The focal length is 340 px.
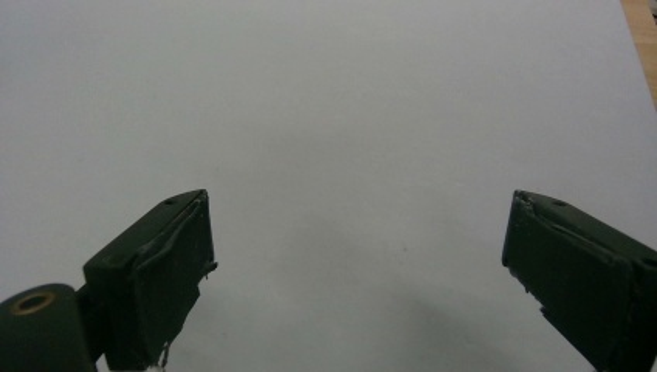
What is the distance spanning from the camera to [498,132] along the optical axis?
18.4 centimetres

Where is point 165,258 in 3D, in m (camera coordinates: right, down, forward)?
(-0.034, 0.015, 0.070)

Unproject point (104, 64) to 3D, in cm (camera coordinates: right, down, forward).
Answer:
(-14.0, -7.7, 21.0)

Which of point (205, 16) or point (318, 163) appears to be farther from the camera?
point (205, 16)

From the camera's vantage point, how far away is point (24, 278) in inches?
5.25

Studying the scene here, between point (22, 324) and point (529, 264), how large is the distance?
0.104 meters

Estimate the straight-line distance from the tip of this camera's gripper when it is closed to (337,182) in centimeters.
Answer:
5.2

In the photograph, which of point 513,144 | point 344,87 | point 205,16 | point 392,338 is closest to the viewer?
point 392,338

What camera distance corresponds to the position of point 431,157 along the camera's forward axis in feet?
0.569

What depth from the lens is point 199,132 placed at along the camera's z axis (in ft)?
0.586

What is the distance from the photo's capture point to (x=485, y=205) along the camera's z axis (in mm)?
159

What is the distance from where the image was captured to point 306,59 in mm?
215

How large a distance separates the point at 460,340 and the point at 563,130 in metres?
0.134

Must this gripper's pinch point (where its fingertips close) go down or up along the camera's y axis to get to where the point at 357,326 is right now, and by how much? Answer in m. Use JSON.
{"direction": "down", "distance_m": 0.045}

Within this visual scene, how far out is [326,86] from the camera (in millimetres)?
201

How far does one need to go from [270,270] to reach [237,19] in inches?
7.46

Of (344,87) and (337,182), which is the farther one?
(344,87)

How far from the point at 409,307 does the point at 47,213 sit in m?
0.163

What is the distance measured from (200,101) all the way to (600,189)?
0.215m

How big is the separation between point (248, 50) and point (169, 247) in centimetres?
18.1

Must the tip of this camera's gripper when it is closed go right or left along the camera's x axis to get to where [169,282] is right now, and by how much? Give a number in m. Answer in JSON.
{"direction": "left", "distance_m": 0.043}

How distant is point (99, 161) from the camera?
167 mm

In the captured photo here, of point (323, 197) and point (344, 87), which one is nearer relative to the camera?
point (323, 197)

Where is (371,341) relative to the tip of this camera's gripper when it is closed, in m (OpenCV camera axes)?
(0.007, 0.049, 0.012)

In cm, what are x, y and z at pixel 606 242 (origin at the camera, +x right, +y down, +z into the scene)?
(5.6, 1.1, 6.7)

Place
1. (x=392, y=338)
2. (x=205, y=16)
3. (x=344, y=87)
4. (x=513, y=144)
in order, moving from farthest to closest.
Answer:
(x=205, y=16) > (x=344, y=87) > (x=513, y=144) > (x=392, y=338)

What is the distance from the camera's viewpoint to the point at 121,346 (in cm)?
6.3
